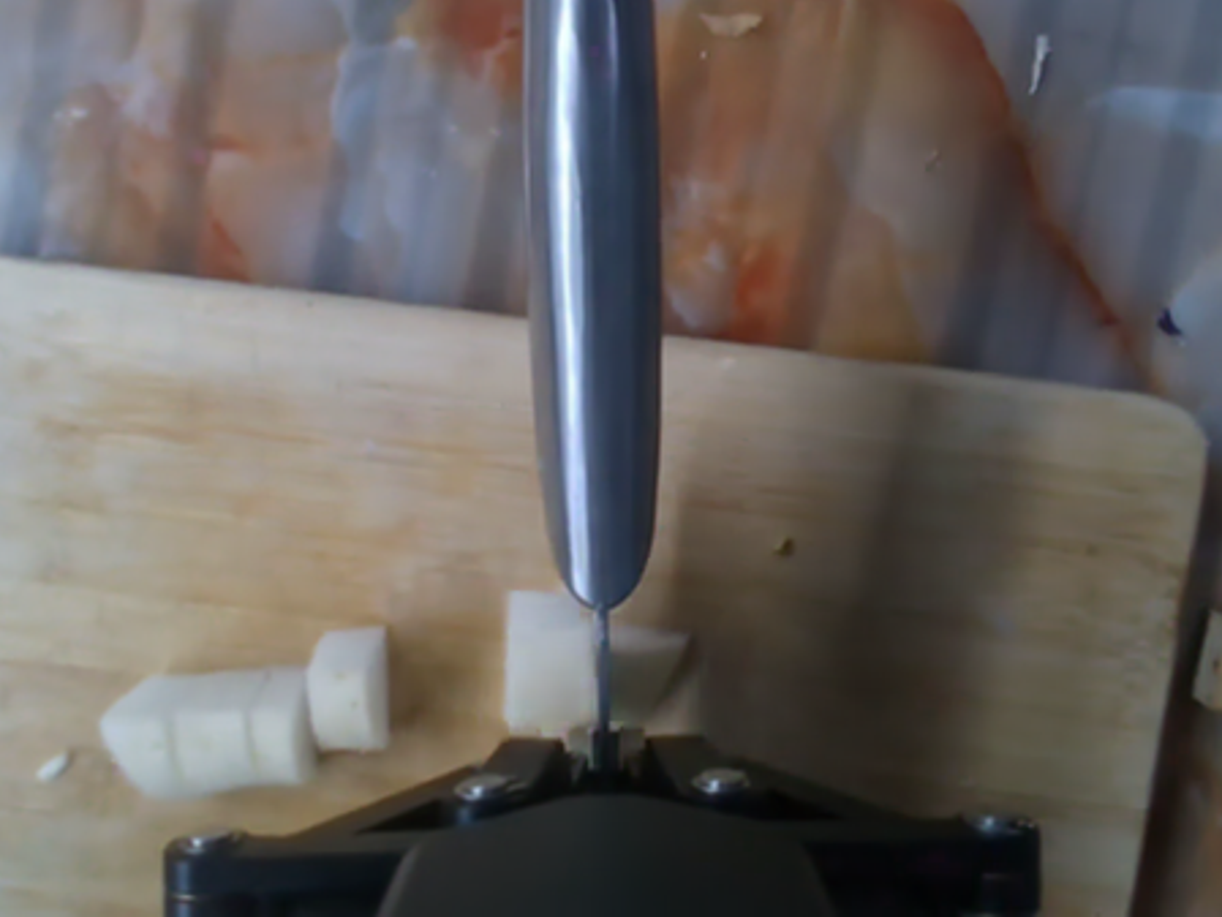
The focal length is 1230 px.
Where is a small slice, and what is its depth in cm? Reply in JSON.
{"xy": [347, 687], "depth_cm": 27.5}
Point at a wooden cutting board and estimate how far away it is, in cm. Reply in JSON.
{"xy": [80, 482], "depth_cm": 30.1}
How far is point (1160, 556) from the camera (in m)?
0.286
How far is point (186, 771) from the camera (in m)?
0.278
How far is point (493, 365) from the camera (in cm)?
29.2
